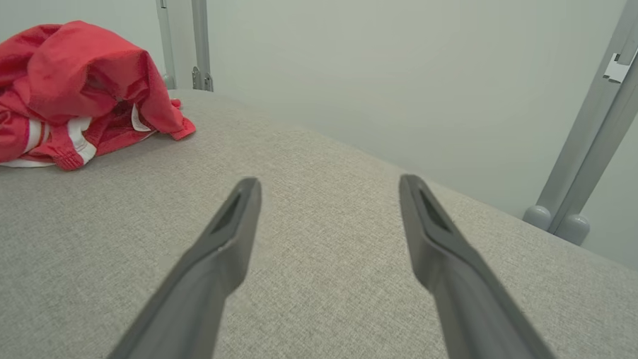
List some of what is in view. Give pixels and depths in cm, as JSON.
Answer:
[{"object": "grey post", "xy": [629, 68], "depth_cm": 44.5}, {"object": "garment", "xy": [49, 89], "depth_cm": 28.8}]

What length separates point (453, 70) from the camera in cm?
58.3

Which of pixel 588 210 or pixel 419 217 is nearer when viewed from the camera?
pixel 419 217

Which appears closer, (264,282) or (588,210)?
(264,282)

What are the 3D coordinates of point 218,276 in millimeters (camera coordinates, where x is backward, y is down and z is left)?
(-79, 21, 22)

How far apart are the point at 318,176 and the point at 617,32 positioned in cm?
44.3

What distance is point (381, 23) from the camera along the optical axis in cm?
62.9

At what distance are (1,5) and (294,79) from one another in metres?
0.588

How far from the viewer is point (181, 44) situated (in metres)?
0.942

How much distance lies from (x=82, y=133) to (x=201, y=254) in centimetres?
32.8

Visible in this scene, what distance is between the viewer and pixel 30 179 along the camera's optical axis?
313 mm

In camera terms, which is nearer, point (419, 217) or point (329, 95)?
point (419, 217)

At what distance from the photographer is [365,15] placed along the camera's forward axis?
0.643 meters

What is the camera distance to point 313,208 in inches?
11.88

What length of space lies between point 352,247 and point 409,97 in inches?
17.96

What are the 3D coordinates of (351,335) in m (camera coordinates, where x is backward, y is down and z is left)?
(-0.205, 0.089, -0.019)

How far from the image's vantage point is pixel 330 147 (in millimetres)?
420

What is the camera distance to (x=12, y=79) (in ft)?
1.013
